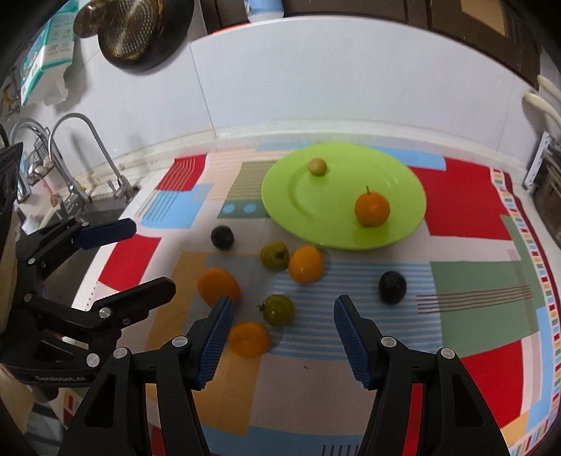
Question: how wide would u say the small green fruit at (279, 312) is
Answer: Around 2.9 centimeters across.

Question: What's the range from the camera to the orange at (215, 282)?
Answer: I'd say 17.8 centimeters.

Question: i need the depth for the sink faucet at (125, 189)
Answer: Maybe 37.5 centimeters.

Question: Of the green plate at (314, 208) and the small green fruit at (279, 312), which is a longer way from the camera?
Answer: The green plate is more distant.

